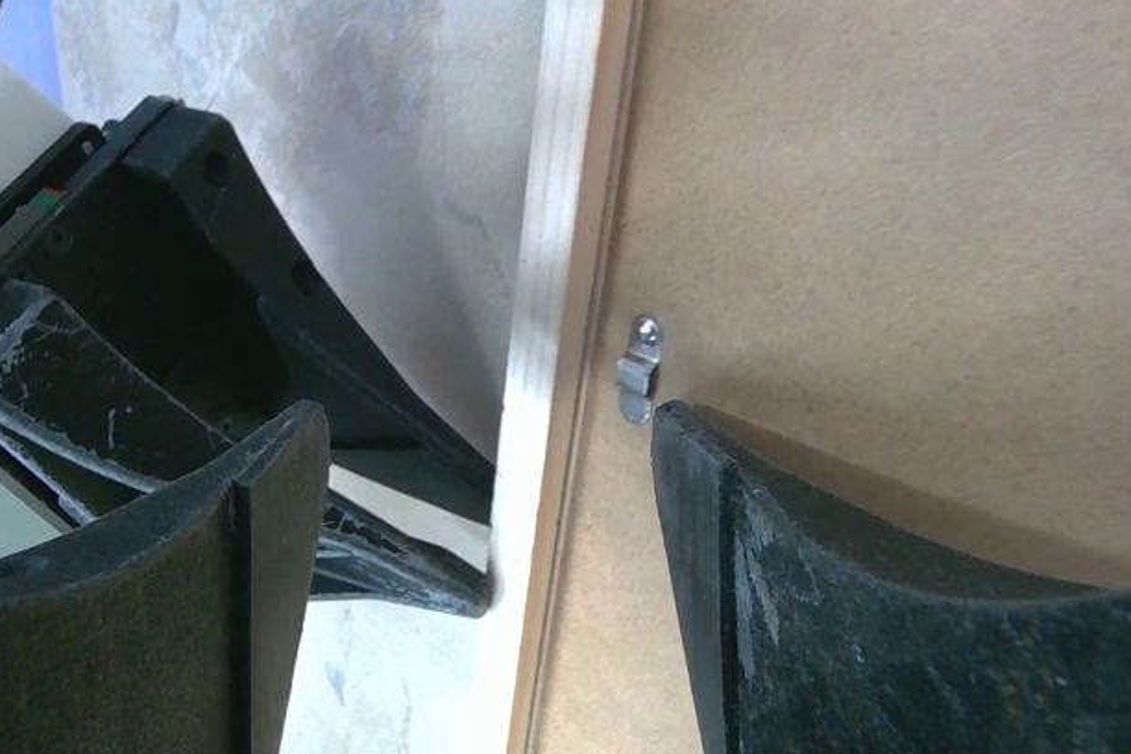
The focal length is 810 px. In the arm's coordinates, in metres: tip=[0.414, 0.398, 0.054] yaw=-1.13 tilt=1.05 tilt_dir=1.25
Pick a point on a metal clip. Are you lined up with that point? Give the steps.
Metal clip: pixel (644, 350)
Where the gripper would land if lowered straight down: (584, 391)
Offset right in the picture ≈ 0.012 m
Offset up in the picture ≈ 0.011 m
Picture right, in the arm's axes = (cos(yaw), sin(yaw)) = (cos(-1.13), sin(-1.13)) = (0.427, -0.904)
Picture up, in the arm's axes = (-sin(yaw), cos(yaw)) = (0.904, 0.427)
Move = offset right × picture right + offset up × picture up = 0.012 × (0.427, -0.904) + 0.011 × (0.904, 0.427) = (0.015, -0.006) m
Target = tip + move = (0.414, 0.398) + (0.015, -0.006) = (0.429, 0.392) m
Length of the move = √(0.015² + (-0.006)²) = 0.016 m
Lined up (within 0.02 m)? 0.016 < 0.02, so yes
